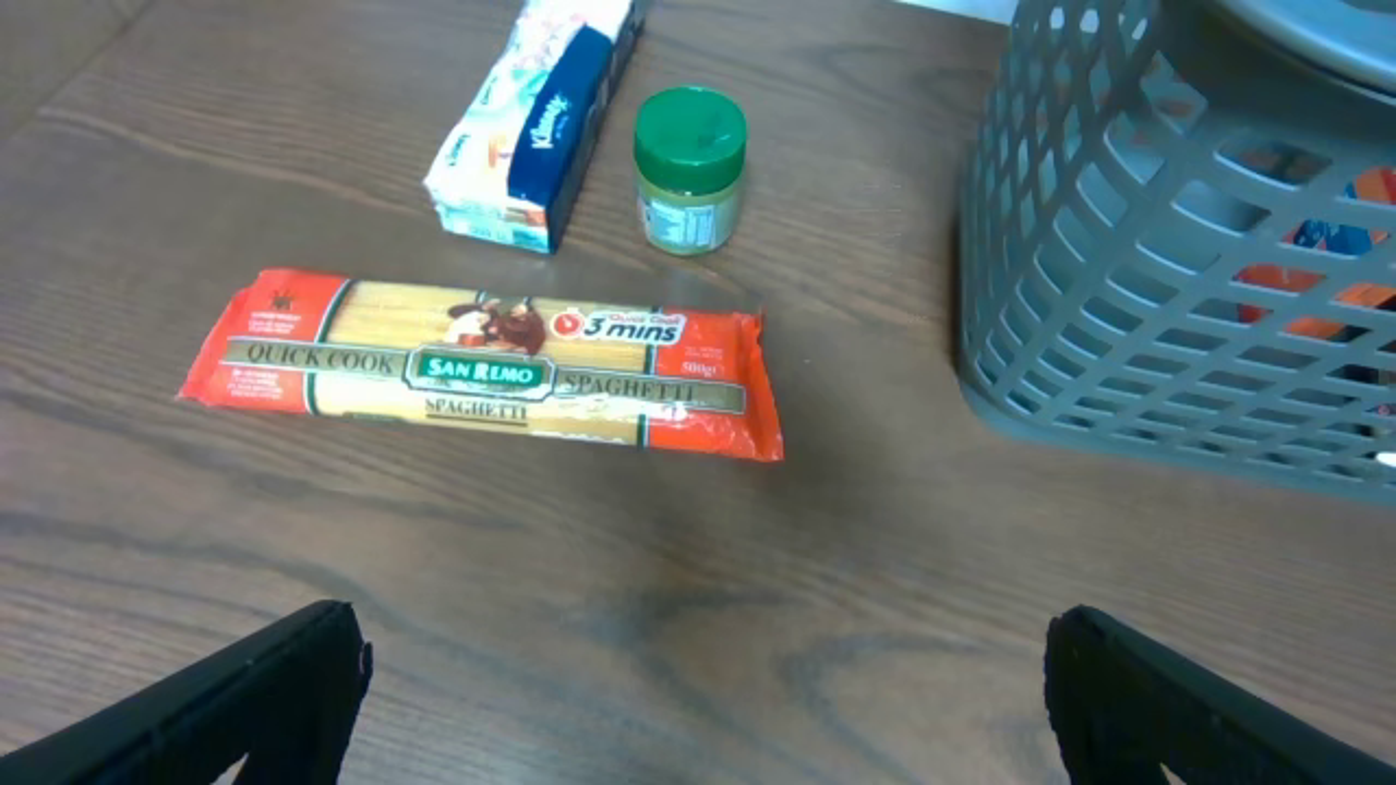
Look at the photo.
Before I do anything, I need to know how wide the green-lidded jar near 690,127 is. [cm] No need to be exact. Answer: Just about 6 cm.
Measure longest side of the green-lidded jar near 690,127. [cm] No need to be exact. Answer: Somewhere around 10 cm.
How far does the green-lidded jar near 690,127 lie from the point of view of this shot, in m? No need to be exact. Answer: Around 0.41 m.
